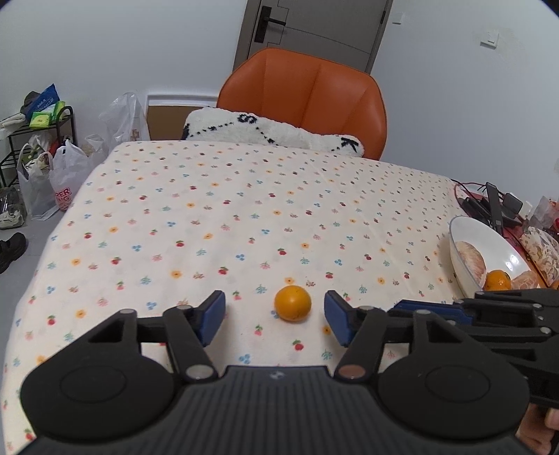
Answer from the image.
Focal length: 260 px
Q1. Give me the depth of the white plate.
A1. The distance between the lens and the white plate is 29 cm.

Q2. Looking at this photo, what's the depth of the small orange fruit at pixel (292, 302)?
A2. The small orange fruit at pixel (292, 302) lies at roughly 17 cm from the camera.

